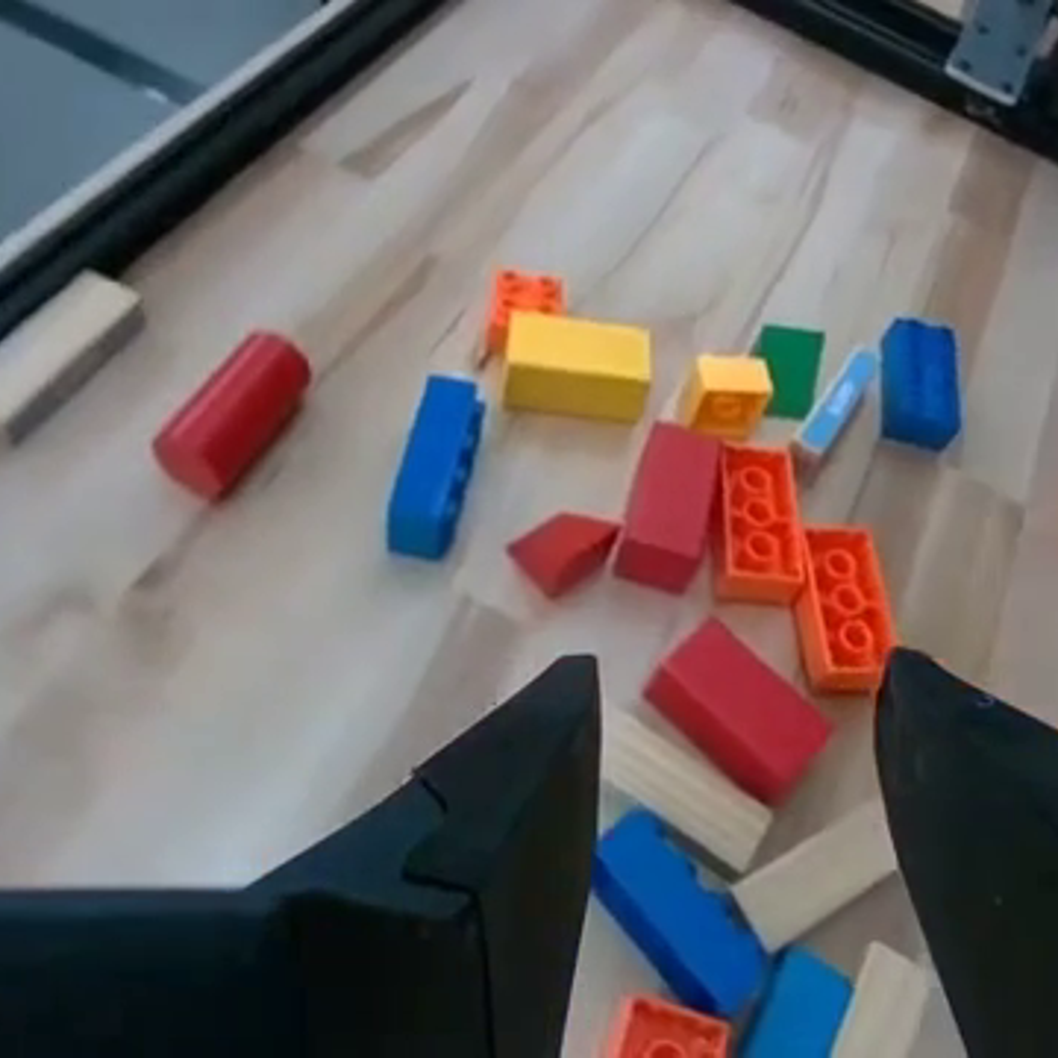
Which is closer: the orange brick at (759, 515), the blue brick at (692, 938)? blue brick
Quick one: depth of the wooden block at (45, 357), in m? 0.353
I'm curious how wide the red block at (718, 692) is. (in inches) 1.5
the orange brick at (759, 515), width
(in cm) 3.3
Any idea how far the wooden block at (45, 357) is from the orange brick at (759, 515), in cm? 28.1
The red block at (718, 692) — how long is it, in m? 0.061
